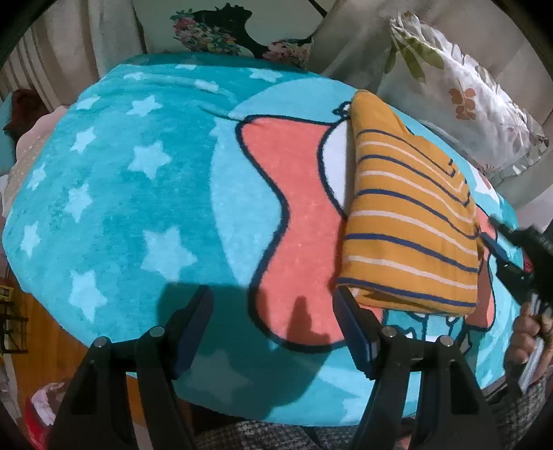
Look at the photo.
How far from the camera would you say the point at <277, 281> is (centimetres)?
18.1 centimetres
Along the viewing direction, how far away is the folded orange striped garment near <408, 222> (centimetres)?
16.0 centimetres
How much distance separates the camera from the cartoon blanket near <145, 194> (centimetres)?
19.0 centimetres
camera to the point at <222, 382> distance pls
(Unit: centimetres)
14.3 centimetres
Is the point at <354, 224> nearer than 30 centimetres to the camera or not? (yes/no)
yes
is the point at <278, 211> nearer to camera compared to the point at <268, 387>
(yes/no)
no
